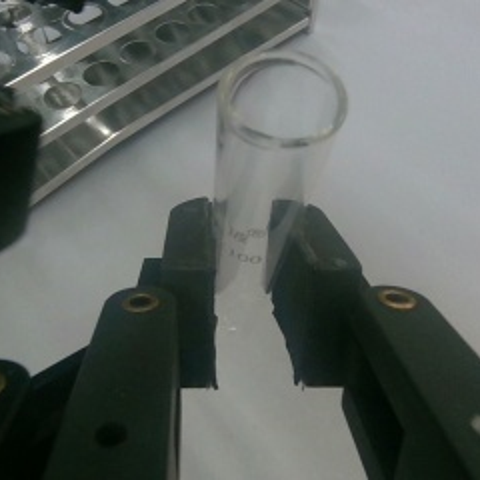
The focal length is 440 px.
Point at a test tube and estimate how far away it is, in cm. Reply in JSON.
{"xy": [281, 91], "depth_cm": 7.4}
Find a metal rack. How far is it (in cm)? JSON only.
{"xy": [101, 65], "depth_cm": 21.6}
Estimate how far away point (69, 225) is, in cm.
22.1
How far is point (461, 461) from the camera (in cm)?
4.5
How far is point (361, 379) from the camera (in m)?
0.07
